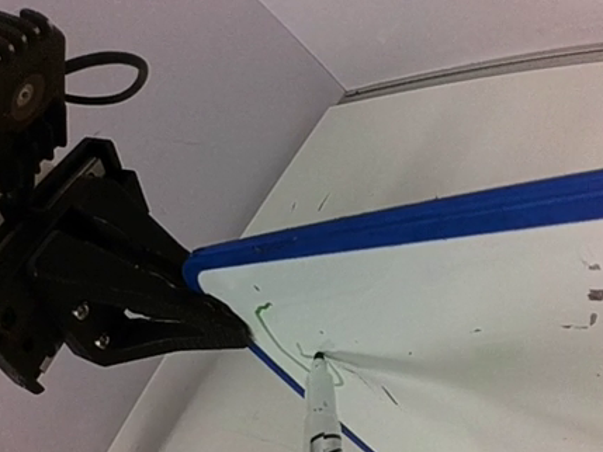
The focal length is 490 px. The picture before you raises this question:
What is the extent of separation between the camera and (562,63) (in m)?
0.440

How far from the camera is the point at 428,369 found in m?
0.118

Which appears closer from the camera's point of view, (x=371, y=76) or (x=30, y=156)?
(x=30, y=156)

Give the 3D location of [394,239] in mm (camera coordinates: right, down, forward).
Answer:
(17, 2, 88)

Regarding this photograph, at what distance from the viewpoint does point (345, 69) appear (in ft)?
2.513

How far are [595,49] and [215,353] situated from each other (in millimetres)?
549

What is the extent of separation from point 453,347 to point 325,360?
47 mm

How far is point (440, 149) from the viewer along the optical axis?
487mm

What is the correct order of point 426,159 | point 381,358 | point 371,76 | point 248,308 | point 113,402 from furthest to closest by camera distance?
1. point 371,76
2. point 113,402
3. point 426,159
4. point 248,308
5. point 381,358

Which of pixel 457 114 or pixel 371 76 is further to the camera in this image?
pixel 371 76

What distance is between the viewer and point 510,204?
0.067m

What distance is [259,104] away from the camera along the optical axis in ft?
2.421

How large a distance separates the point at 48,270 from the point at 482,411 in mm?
148

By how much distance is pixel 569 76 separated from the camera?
1.341 feet

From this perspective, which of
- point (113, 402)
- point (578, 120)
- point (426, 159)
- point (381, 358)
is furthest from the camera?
point (113, 402)

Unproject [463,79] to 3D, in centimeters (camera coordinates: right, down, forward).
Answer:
(19.6, -18.3, 55.5)

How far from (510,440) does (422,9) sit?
0.554m

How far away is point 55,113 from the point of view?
0.145 meters

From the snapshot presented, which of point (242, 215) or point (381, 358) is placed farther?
point (242, 215)

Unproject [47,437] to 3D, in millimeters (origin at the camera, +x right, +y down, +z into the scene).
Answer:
(-370, 296, 585)

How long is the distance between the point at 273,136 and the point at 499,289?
691mm

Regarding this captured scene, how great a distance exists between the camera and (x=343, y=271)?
0.105 meters

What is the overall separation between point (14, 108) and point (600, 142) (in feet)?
1.268
